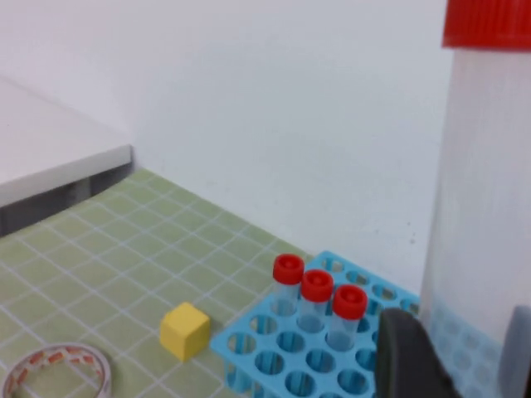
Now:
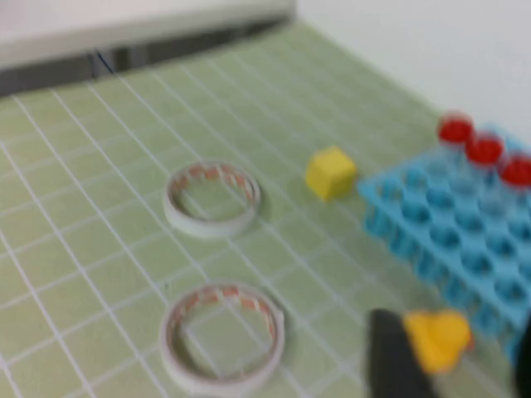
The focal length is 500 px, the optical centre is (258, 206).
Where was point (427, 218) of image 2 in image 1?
[282, 366]
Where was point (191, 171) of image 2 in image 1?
[32, 361]
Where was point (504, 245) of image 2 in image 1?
[355, 380]
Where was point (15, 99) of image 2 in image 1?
out of view
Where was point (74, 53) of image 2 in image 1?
out of view
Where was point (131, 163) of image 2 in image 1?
out of view
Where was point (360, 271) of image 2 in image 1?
out of view
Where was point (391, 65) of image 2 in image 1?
[232, 207]
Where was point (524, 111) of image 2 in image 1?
[351, 238]
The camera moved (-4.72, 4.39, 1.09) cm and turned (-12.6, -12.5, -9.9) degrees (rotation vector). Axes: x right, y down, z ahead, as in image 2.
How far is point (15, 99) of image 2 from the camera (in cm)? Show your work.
In image 1: out of view, so can't triangulate
Depth by eye ~ 61.0 cm
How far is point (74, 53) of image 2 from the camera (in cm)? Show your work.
In image 1: out of view, so can't triangulate
Depth by eye ~ 66.8 cm
